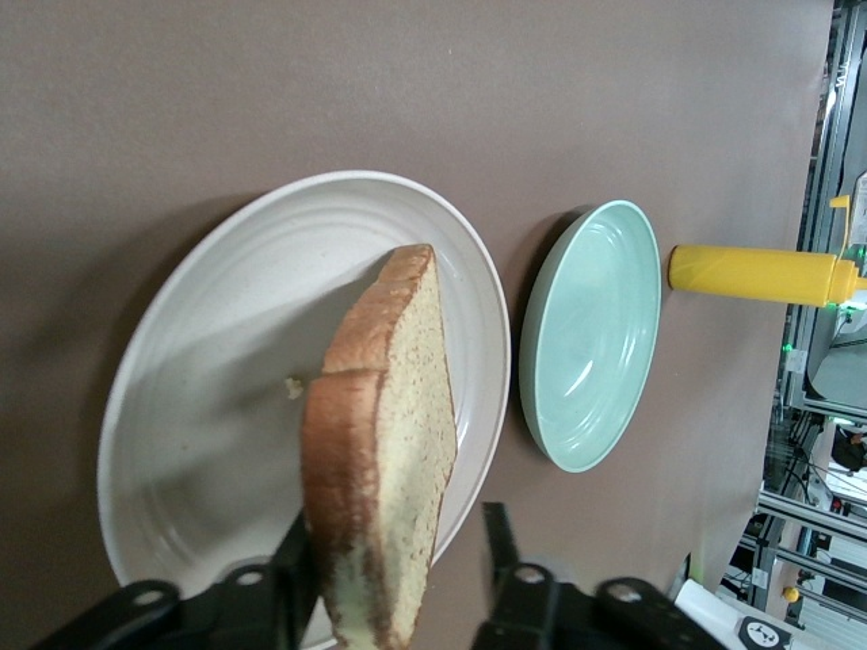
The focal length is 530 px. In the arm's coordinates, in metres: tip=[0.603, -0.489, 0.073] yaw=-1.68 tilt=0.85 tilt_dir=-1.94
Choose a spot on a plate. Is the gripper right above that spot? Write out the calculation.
Plate: at (202, 351)
Where the gripper would land: (404, 529)
Offset right in the image ~ -0.025 m
Offset up in the image ~ 0.051 m
Image right, in the arm's axes = (cos(yaw), sin(yaw)) = (cos(-1.68), sin(-1.68)) = (-0.109, -0.994)
Image up, in the arm's axes = (-sin(yaw), cos(yaw)) = (0.994, -0.109)
Move = offset right * image right + offset up * image up = -0.025 * (-0.109, -0.994) + 0.051 * (0.994, -0.109) = (0.053, 0.019) m
New position = tip + move = (0.603, -0.489) + (0.053, 0.019) = (0.656, -0.470) m
Distance to move = sqrt(0.053**2 + 0.019**2) = 0.056 m
Lined up (within 0.02 m)? 0.056 >= 0.02, so no
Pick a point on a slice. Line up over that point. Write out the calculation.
Slice: at (388, 432)
Where the gripper would land: (404, 529)
Offset right in the image ~ -0.015 m
Offset up in the image ~ 0.044 m
Image right, in the arm's axes = (cos(yaw), sin(yaw)) = (cos(-1.68), sin(-1.68)) = (-0.109, -0.994)
Image up, in the arm's axes = (-sin(yaw), cos(yaw)) = (0.994, -0.109)
Move = offset right * image right + offset up * image up = -0.015 * (-0.109, -0.994) + 0.044 * (0.994, -0.109) = (0.045, 0.010) m
New position = tip + move = (0.603, -0.489) + (0.045, 0.010) = (0.648, -0.479) m
Distance to move = sqrt(0.045**2 + 0.010**2) = 0.046 m
Lined up to begin with (within 0.02 m)? 0.046 >= 0.02, so no
